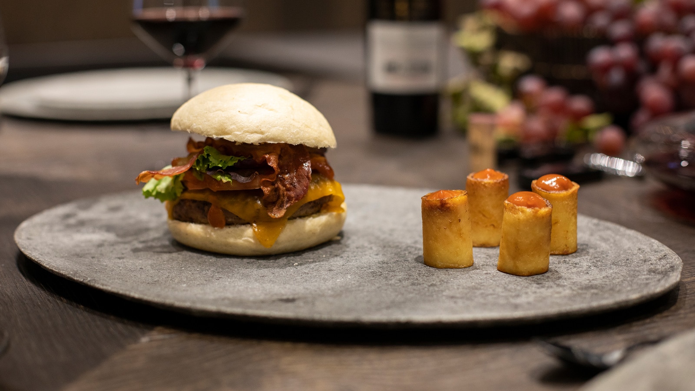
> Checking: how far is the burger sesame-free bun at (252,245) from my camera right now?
53.5 cm
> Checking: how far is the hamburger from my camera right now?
54.4 cm
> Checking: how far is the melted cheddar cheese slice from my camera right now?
54.0 cm
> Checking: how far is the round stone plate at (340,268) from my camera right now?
51.5 cm
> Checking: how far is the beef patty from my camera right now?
54.6 cm
